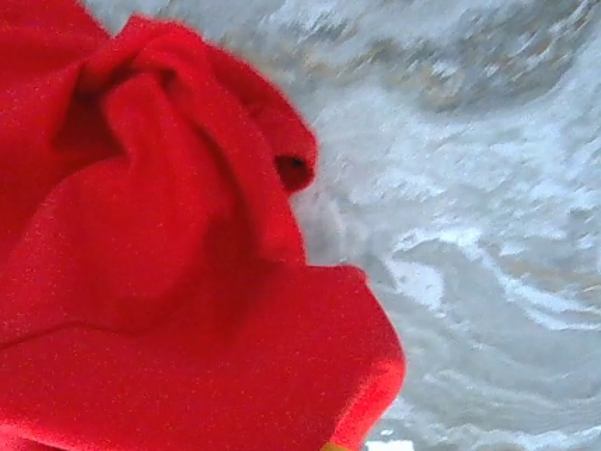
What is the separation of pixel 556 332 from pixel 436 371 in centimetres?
6.5

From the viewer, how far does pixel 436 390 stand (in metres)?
0.28

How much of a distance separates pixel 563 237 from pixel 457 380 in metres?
0.09

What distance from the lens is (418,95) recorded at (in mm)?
274

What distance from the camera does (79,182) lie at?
20.1cm

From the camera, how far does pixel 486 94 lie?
0.28 metres

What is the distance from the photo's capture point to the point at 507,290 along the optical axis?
0.911ft

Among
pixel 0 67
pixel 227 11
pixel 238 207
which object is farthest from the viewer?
pixel 227 11

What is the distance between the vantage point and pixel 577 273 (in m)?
0.28

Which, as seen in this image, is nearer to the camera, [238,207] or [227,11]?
[238,207]

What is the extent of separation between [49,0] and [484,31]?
0.683ft

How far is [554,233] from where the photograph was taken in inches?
10.93

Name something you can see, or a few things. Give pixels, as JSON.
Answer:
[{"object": "red t-shirt", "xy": [109, 266]}]

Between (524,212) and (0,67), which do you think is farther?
(524,212)

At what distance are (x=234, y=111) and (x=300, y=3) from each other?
0.09 m

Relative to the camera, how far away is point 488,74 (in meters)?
0.28

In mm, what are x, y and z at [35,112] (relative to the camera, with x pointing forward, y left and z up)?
(222, 107, 45)

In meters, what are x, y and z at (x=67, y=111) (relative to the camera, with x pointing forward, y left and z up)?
(0.236, 0.099, 0.049)
